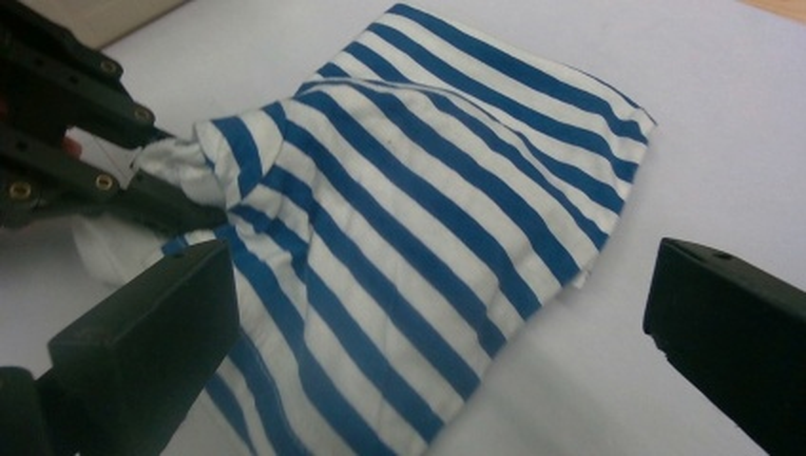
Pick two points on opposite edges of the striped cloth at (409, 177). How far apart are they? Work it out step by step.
Physical size ~ 20.0 cm
Edges: (211, 398), (522, 52)
Size in the image = sqrt((522 - 211)**2 + (398 - 52)**2) = 465 px
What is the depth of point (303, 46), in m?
0.246
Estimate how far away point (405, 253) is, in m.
0.150
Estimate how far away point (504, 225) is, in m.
0.148
